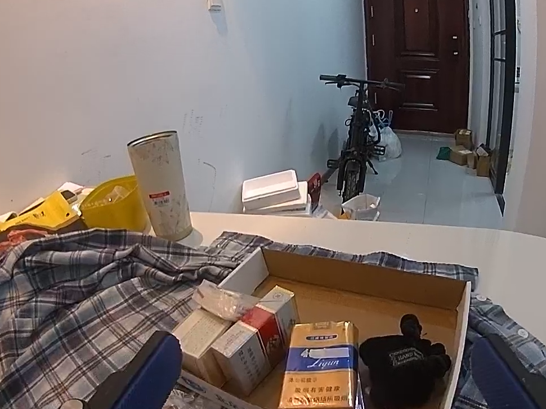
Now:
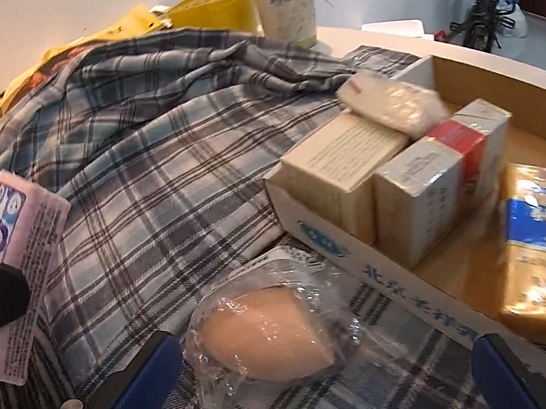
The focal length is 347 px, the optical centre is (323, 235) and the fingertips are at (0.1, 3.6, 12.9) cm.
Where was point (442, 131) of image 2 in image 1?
[249, 315]
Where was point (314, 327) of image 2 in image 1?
out of view
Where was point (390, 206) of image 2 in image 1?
[222, 362]
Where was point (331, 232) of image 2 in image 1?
[195, 380]
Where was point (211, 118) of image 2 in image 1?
[121, 304]
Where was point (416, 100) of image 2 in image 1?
[231, 301]
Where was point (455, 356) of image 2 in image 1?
out of view
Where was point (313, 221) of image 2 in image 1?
[186, 375]
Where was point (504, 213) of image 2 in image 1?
[287, 356]
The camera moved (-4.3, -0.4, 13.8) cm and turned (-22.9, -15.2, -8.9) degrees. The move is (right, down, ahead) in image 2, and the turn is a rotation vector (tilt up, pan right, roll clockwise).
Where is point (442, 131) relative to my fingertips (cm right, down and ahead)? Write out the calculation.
Same point in image 1: (249, 315)
Lens distortion: too large to triangulate
Depth ≈ 15.3 cm
Right of the camera ≈ 5.7 cm
Down from the camera ≈ -4.9 cm
From the fingertips = (right, down, depth) − fingertips = (5.7, -4.9, 15.3) − (0.1, 3.6, 12.9) = (5.6, -8.5, 2.4) cm
Between the fingers? no
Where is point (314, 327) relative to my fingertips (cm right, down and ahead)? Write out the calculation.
Same point in image 1: out of view, so can't triangulate
Depth ≈ 12.6 cm
Right of the camera = (x − centre x) × depth / focal length = (314 − 323) × 12.6 / 347 = -0.3 cm
Down from the camera = (y − centre y) × depth / focal length = (327 − 235) × 12.6 / 347 = 3.3 cm
From the fingertips = (right, down, depth) − fingertips = (-0.3, 3.3, 12.6) − (0.1, 3.6, 12.9) = (-0.4, -0.3, -0.3) cm
Between the fingers? yes
